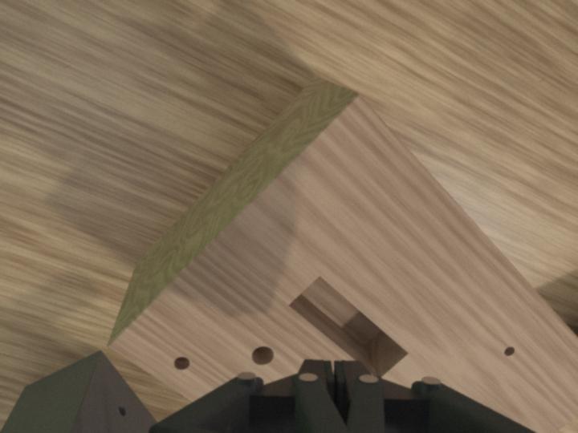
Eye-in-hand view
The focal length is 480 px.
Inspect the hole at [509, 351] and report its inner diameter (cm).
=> 0.4 centimeters
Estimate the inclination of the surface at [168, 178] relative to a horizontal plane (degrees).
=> 0 degrees
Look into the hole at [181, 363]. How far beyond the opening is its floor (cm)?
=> 0.6 centimeters
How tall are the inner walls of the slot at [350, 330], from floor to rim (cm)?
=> 2.1 centimeters
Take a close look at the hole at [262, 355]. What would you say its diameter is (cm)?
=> 0.8 centimeters
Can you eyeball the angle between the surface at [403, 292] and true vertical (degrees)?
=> 90 degrees
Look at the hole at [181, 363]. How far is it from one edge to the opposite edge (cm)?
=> 0.6 centimeters
